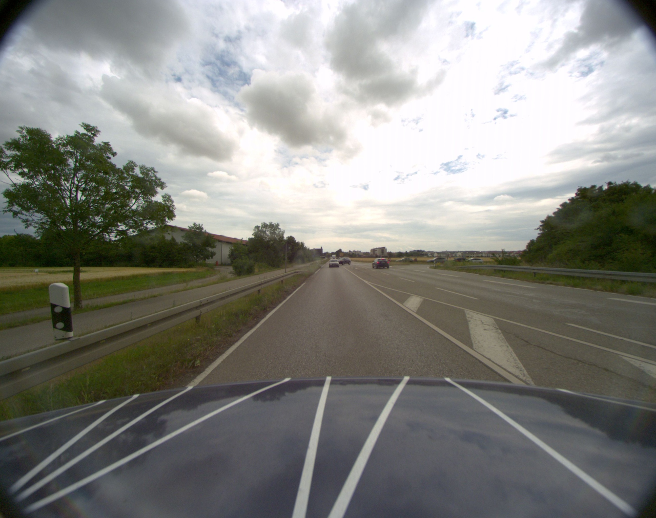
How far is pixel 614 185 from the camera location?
80.3ft

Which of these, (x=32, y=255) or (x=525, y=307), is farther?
(x=32, y=255)

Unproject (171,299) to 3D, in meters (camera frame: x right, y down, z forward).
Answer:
(-7.50, 1.80, 10.98)

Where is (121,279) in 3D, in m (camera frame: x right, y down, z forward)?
(-21.02, 1.84, 23.34)

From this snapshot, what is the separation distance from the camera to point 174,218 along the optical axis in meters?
10.6

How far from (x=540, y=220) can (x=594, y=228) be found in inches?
712

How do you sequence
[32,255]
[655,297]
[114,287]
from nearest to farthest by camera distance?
[655,297] < [114,287] < [32,255]

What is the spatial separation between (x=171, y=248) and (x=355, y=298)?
157 ft

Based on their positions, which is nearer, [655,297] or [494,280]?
[655,297]

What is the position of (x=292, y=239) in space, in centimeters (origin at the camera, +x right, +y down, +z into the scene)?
(-1087, -638, 6727)

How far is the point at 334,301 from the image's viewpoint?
9.01m

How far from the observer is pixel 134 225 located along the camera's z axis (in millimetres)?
9021

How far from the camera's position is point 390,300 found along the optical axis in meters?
8.65

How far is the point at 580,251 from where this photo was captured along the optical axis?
1574cm

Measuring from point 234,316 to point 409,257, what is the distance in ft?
186

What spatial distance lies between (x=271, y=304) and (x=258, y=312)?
1.30m

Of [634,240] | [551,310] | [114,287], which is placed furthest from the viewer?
[114,287]

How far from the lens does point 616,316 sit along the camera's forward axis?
5.77m

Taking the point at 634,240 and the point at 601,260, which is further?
the point at 601,260

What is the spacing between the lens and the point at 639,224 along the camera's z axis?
13012 mm

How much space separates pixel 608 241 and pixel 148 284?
109 feet

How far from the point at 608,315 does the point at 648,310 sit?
1518 millimetres

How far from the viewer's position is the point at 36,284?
16920 millimetres
